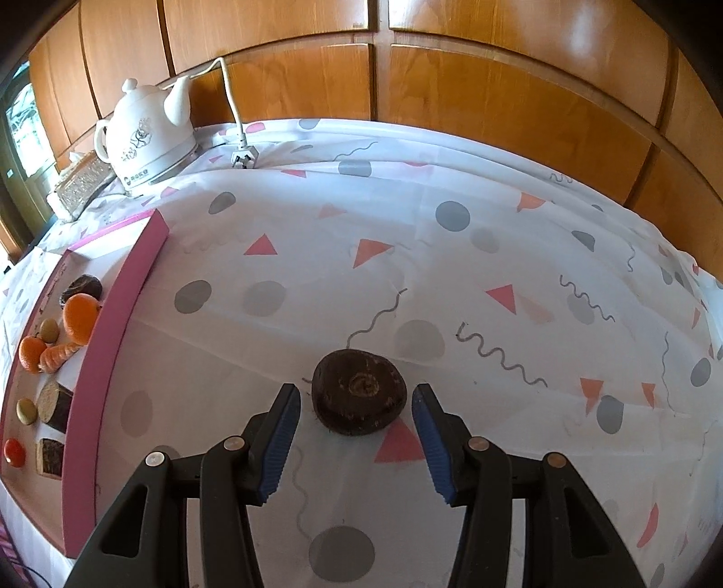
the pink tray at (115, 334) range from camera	14.6 centimetres
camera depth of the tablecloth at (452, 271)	18.8 centimetres
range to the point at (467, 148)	26.9 centimetres
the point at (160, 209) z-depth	23.7 centimetres
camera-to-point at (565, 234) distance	19.1 centimetres
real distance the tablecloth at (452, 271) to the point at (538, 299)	7.1 centimetres
